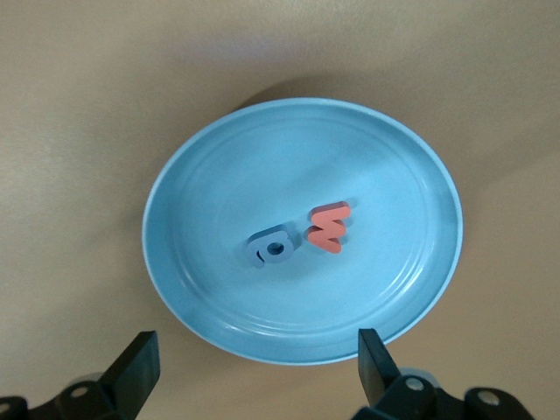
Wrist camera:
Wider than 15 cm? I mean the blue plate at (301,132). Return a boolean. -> True
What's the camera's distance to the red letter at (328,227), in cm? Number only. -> 21.9
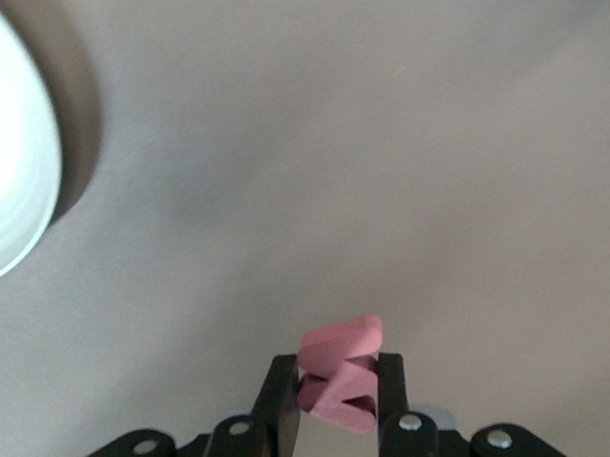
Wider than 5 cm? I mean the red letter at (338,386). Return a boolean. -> False
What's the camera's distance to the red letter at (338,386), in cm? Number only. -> 14.9
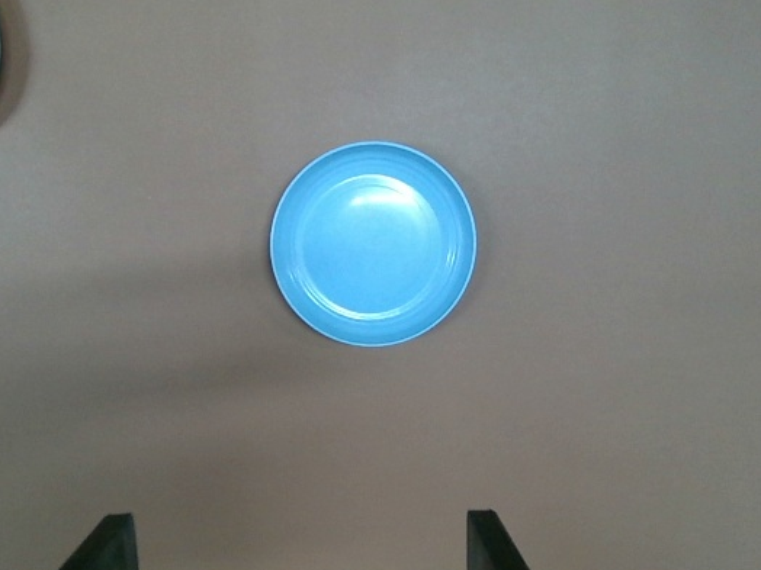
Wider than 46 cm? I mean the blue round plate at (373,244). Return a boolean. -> False
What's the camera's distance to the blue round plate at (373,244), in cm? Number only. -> 55.8
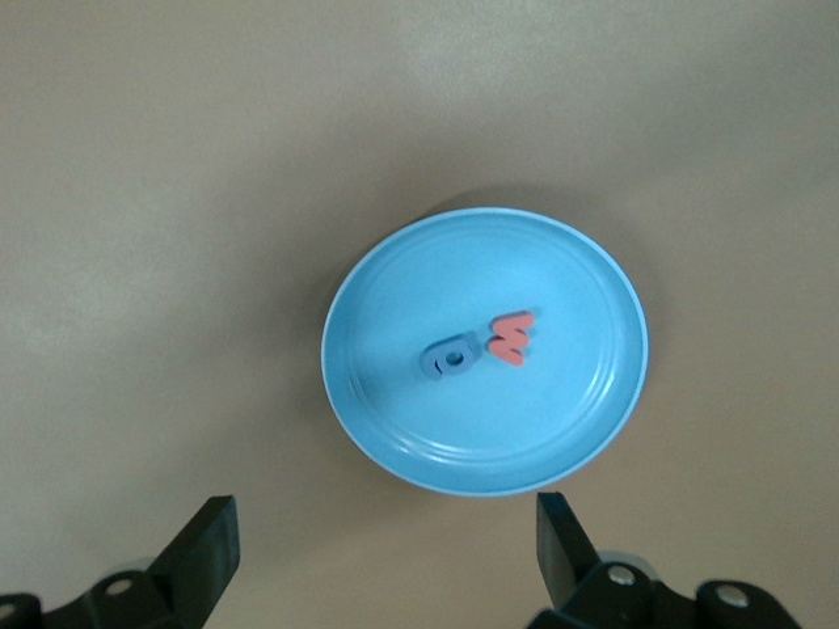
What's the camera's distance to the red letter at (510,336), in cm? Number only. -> 31.6
